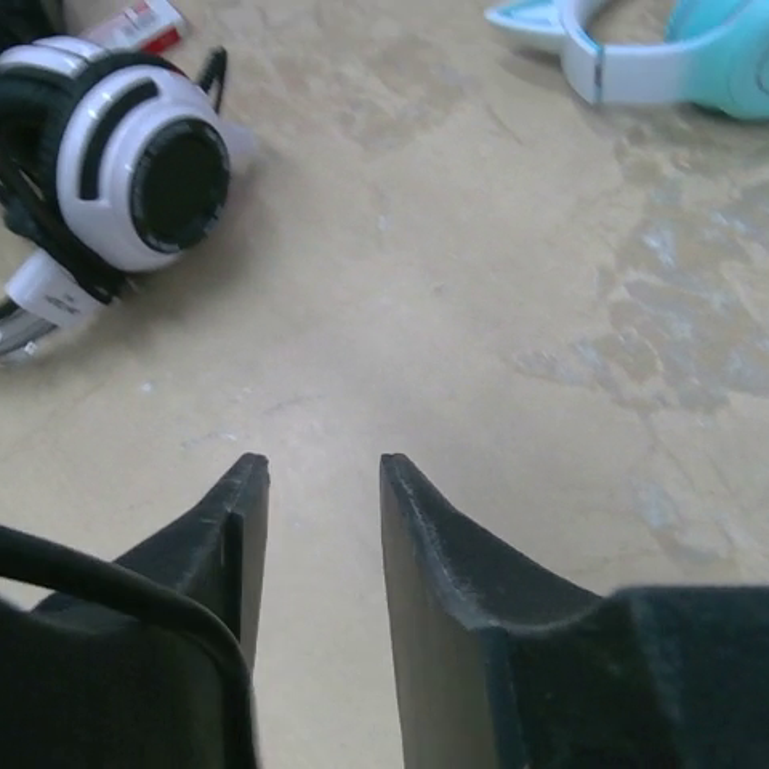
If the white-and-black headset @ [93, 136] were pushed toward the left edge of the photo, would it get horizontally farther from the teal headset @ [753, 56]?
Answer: yes
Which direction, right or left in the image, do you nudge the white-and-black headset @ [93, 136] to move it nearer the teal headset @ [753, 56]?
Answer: right
